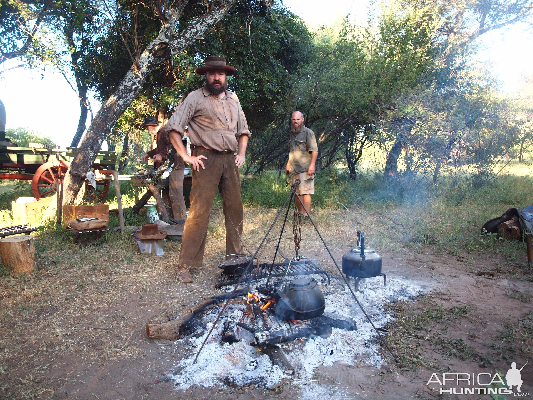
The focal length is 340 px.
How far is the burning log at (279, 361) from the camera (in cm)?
221.1
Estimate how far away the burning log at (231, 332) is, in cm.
241.4
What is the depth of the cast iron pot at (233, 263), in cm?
345.9
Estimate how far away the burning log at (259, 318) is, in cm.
265.4
